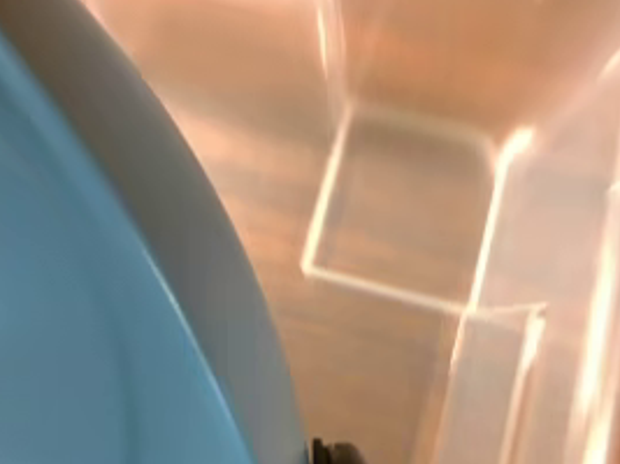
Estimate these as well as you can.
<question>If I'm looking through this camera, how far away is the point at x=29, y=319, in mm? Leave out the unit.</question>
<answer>124</answer>
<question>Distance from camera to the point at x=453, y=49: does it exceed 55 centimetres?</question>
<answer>No.</answer>
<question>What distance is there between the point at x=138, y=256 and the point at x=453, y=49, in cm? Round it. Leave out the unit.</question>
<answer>21</answer>
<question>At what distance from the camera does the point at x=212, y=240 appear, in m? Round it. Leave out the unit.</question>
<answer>0.08</answer>
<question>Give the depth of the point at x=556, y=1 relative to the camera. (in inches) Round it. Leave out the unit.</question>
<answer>8</answer>
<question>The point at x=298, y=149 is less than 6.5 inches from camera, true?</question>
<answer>No.</answer>
